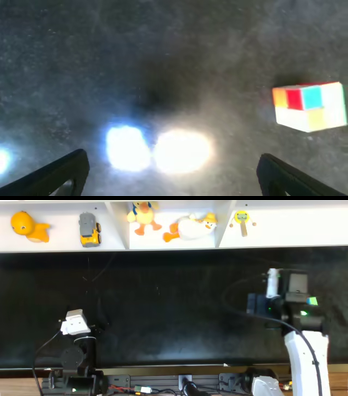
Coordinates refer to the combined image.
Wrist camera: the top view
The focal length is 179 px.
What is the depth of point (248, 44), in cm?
24.0
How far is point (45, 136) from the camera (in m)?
0.22
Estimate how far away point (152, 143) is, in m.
0.23
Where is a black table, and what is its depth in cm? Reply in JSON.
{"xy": [163, 54], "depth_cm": 23.1}
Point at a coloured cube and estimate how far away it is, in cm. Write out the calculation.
Location: (309, 106)
Endpoints: (307, 85), (311, 131)
Span in pixels = sqrt((311 - 307)^2 + (131 - 85)^2) = 46 px
True span ≈ 5.3 cm
Distance = focal length * true span / span in pixels = 179 * 5.3 / 46 = 20.6 cm
